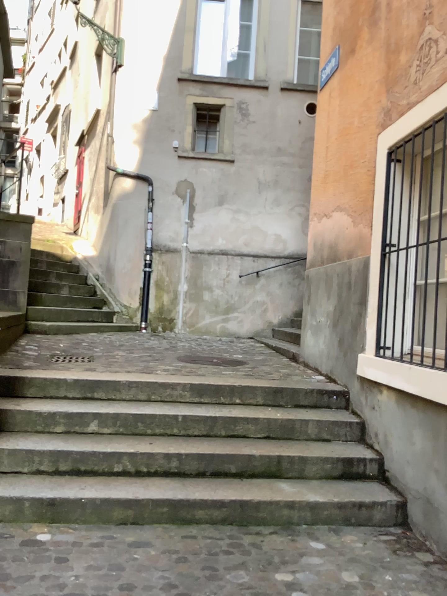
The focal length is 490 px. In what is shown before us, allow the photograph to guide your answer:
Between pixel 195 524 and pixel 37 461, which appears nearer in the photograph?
pixel 195 524

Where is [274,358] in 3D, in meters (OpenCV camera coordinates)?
(0.47, 0.58, 4.61)

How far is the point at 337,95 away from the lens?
14.7 feet

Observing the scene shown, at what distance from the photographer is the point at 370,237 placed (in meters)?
3.55

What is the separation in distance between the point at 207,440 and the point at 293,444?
0.56 meters

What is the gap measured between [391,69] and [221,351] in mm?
2768

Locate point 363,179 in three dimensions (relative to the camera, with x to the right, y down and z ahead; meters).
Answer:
(1.05, -0.89, 3.74)

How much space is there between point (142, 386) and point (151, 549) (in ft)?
4.82

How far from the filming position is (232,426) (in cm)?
335

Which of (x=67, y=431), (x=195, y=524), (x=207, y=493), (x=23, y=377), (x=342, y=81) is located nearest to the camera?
(x=195, y=524)

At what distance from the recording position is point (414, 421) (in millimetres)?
2746

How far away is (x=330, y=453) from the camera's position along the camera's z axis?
10.3ft

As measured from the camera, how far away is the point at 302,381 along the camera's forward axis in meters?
3.95

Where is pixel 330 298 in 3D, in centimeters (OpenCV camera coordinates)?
(92, 2, 427)

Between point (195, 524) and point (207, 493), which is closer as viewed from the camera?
point (195, 524)

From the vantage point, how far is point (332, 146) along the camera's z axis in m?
4.53

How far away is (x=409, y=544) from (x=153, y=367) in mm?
2258

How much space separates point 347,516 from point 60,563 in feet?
5.08

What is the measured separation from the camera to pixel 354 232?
3854mm

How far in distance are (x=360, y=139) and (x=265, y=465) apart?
8.30ft

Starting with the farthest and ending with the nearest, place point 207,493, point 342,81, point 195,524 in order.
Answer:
point 342,81
point 207,493
point 195,524

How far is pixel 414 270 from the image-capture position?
3.14 m

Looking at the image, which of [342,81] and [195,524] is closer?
[195,524]
